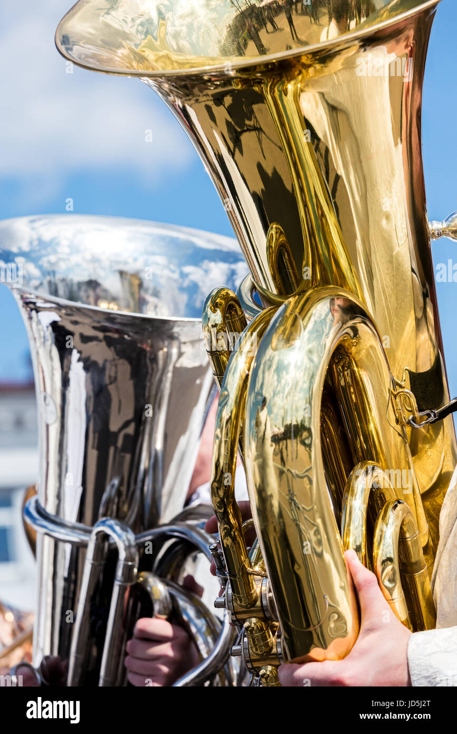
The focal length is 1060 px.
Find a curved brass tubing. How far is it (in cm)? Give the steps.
Pixel: (300, 451)
Edges: (306, 656), (323, 289)
Apparent span = √((323 - 306)² + (656 - 289)²) = 367 px
Real span ≈ 33.9 cm
Depth = focal length · real span / apparent span = 1060 · 33.9 / 367 = 97.9 cm
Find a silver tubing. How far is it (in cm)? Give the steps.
Pixel: (115, 605)
Edges: (99, 685), (116, 520)
Apparent span = √((116 - 99)² + (685 - 520)²) = 166 px
Real span ≈ 24.7 cm
Depth = focal length · real span / apparent span = 1060 · 24.7 / 166 = 157.7 cm
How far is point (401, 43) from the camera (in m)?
1.020
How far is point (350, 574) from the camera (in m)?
0.992
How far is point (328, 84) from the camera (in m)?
1.026
